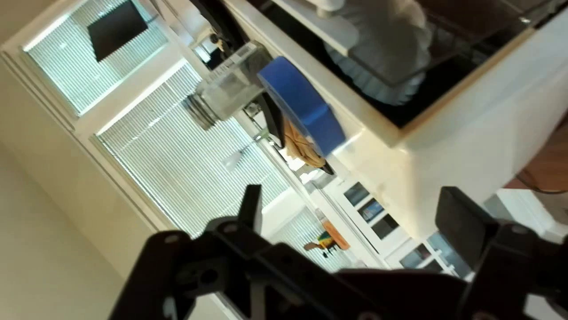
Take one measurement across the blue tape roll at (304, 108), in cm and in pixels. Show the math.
True size ≈ 9.7 cm
Edges: (268, 64), (336, 146)
Size in pixels = √((336 - 268)² + (146 - 64)²) = 107 px
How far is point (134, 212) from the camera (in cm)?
237.2
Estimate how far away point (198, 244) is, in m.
0.113
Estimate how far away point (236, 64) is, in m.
0.331
